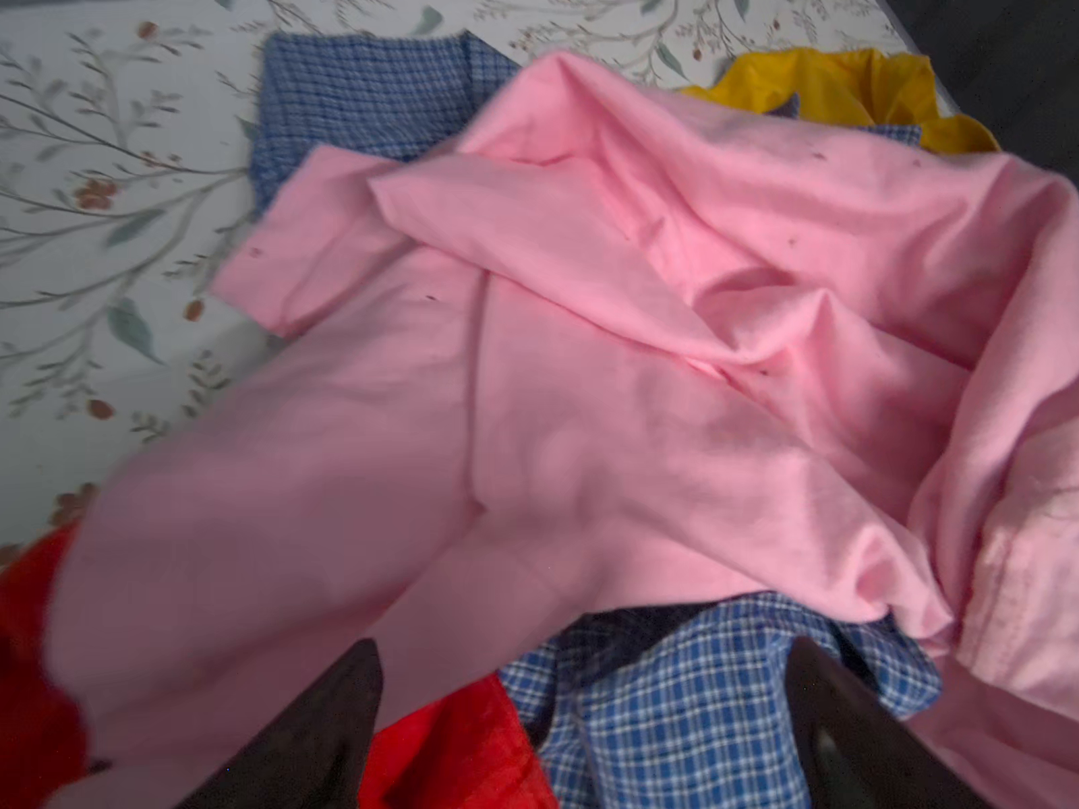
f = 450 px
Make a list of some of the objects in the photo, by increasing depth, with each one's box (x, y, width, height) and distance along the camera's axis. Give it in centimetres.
- blue checkered shirt: [500, 592, 440, 217], 13.4 cm
- blue checkered shirt: [250, 33, 671, 178], 25.0 cm

